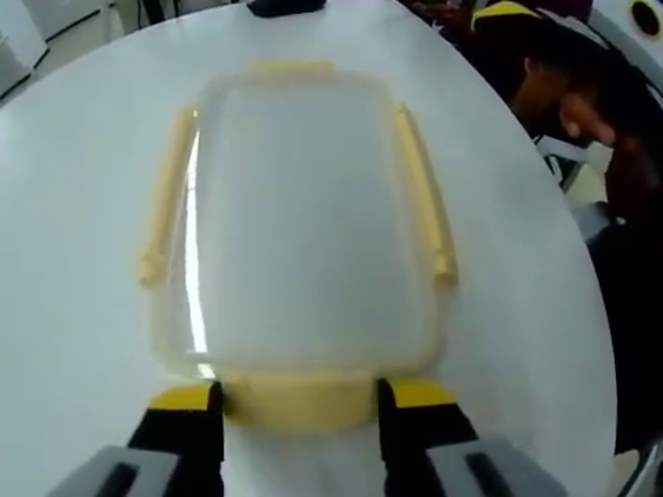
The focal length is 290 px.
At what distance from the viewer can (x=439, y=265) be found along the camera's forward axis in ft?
0.485

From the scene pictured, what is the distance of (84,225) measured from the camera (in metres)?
0.140

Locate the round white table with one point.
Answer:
(13, 279)

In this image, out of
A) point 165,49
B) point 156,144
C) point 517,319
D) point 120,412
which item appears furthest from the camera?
point 165,49

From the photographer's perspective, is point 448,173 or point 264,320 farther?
point 448,173

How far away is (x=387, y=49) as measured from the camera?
9.13 inches

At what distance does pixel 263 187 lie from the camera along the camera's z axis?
0.158m

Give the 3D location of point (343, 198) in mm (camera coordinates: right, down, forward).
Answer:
(7, -28, 159)

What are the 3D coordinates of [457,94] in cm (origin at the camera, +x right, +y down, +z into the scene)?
(11.5, -13.3, 21.3)

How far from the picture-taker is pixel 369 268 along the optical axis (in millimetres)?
145

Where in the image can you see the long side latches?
(163,195)

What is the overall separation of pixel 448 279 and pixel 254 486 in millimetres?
144

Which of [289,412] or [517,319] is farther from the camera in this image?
[517,319]

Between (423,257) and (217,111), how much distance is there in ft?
0.549

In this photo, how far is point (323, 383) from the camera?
0.117 meters

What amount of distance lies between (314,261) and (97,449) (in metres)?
0.167

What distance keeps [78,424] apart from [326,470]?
142mm

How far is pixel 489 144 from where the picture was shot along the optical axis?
19.3 cm

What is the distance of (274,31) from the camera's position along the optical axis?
0.766 feet
